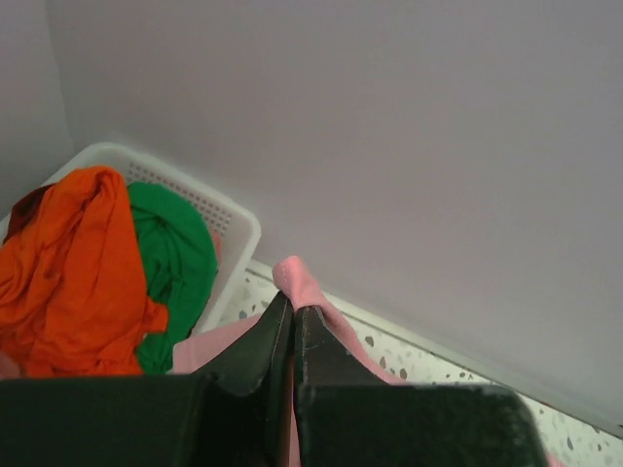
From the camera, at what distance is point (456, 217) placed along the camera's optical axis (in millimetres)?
451

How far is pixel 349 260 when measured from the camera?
1.898 feet

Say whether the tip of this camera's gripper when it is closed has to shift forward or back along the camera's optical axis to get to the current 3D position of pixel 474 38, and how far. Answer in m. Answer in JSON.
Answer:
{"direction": "forward", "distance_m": 0.149}

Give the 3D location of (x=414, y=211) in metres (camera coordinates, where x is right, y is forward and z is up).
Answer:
(0.118, 0.463, 0.031)

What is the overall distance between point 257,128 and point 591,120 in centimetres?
32.3

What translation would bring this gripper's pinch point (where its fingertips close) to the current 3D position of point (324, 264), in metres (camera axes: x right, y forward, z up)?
(0.019, 0.457, -0.019)

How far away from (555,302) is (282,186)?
1.331 feet

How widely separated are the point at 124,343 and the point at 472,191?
1.438 feet

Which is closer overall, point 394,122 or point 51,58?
point 394,122

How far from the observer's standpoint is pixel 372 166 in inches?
16.84

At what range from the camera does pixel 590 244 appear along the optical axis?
1.396ft

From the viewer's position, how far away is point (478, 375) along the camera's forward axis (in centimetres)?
68.8

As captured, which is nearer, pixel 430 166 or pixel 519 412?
pixel 519 412

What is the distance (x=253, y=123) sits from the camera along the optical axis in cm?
42.6

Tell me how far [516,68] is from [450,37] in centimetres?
6.0

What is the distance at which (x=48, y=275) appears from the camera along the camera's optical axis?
1.296 feet

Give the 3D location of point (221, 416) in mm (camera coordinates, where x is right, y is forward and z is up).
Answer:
(-11, 43, -21)

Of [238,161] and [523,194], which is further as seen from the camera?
[238,161]

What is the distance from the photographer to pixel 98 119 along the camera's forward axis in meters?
0.49

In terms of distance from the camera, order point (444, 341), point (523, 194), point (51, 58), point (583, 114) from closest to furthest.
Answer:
point (583, 114) → point (523, 194) → point (51, 58) → point (444, 341)

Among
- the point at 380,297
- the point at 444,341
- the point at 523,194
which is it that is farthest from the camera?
the point at 444,341

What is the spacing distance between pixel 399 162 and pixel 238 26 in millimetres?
208

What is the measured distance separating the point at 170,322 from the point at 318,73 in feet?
1.08

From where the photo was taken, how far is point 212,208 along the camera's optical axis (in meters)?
0.55

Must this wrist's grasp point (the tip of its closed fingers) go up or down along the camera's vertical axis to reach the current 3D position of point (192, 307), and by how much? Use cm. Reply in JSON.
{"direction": "down", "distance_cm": 6.4}

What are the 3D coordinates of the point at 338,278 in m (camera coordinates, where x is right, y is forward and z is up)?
(0.034, 0.628, -0.069)

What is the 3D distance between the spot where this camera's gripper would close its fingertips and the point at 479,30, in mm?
270
